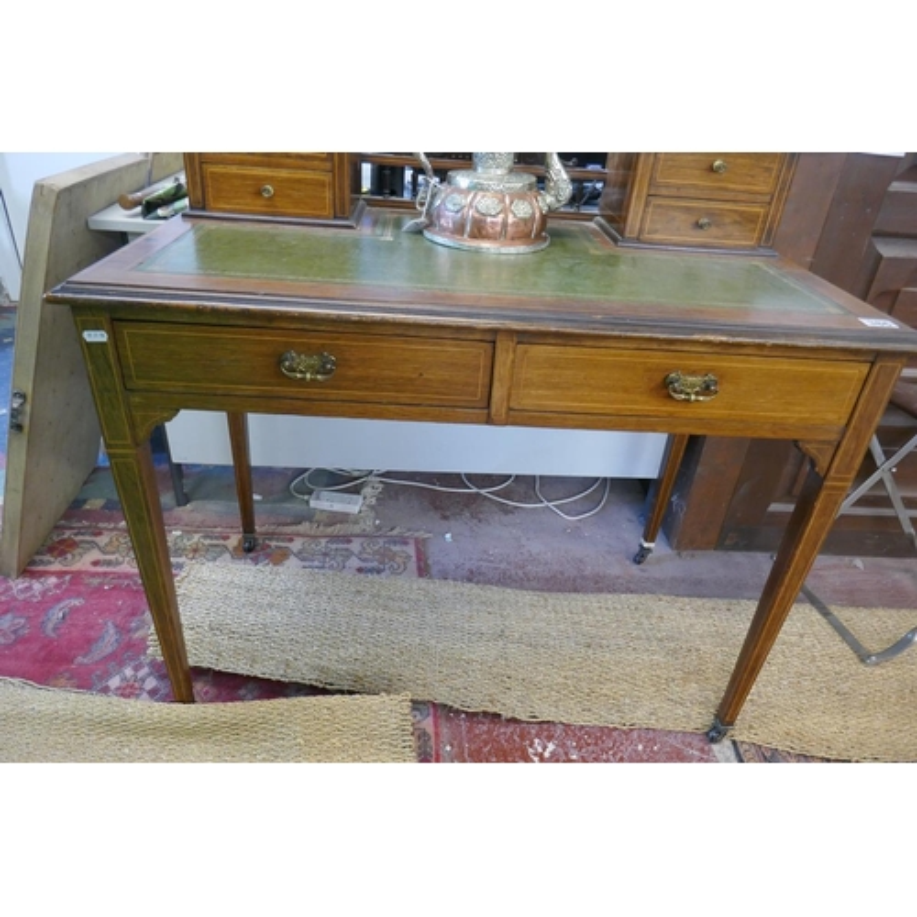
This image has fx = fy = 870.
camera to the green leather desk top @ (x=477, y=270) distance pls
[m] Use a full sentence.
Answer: The camera depth at the green leather desk top @ (x=477, y=270) is 1.09 m.
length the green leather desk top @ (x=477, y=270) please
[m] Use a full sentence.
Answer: The longest visible dimension of the green leather desk top @ (x=477, y=270) is 0.87 m.
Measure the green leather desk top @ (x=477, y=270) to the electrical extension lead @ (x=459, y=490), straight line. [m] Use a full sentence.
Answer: distance from the green leather desk top @ (x=477, y=270) to the electrical extension lead @ (x=459, y=490) is roughly 0.84 m
